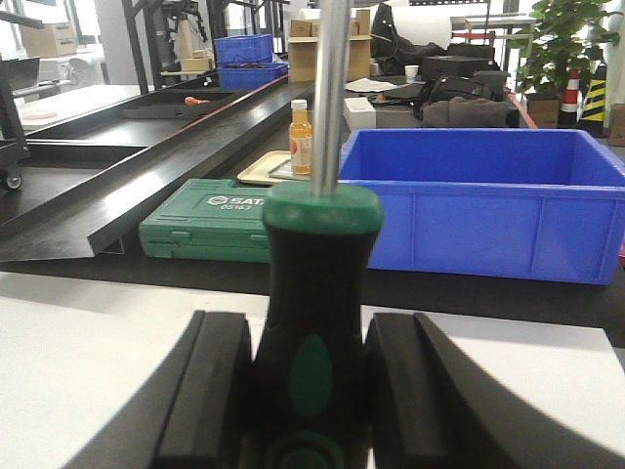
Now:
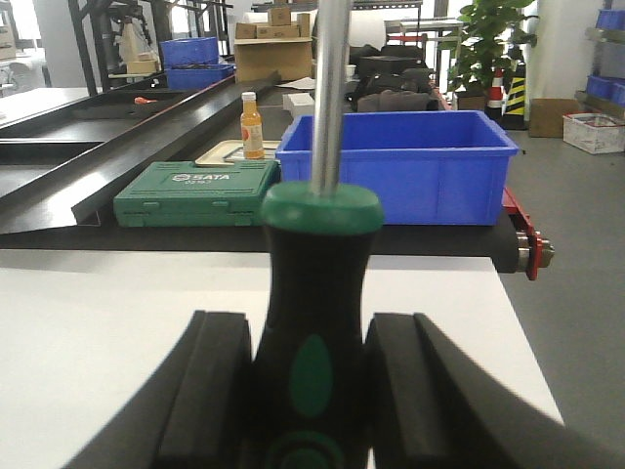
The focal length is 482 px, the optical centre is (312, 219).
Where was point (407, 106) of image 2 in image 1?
[483, 117]
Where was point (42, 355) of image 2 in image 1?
[33, 430]
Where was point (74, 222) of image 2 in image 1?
[91, 253]
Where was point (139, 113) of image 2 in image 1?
[188, 115]
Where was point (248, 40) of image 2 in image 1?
[302, 38]
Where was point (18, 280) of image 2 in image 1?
[27, 318]
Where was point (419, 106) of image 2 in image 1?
[497, 118]
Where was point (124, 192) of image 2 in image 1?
[152, 217]
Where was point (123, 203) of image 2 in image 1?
[149, 231]
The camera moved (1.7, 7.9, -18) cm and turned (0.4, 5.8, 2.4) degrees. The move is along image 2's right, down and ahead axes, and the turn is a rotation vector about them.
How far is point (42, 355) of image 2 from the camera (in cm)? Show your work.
In image 1: (33, 430)
Lens distortion: small
With the camera's turn undone = (33, 430) rotated by (-0.4, -5.8, -2.4) degrees = (-27, 462)
Shift in y = 462 - 355 = 107 px
Pixels from centre = 462 - 219 = 243 px
Depth = (focal length * move down - pixels from centre * move ahead) / shift = (482 * 7.9 - 243 * (-18)) / 107 = (3807.8 - (-4374)) / 107 = 8181.8 / 107 = 76.5 cm
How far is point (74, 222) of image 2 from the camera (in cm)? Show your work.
In image 1: (91, 253)
Lens distortion: small
With the camera's turn undone = (91, 253) rotated by (-0.4, -5.8, -2.4) degrees = (31, 269)
Shift in y = 269 - 222 = 47 px
Pixels from centre = 269 - 219 = 50 px
Depth = (focal length * move down - pixels from centre * move ahead) / shift = (482 * 7.9 - 50 * (-18)) / 47 = (3807.8 - (-900)) / 47 = 4707.8 / 47 = 100.2 cm
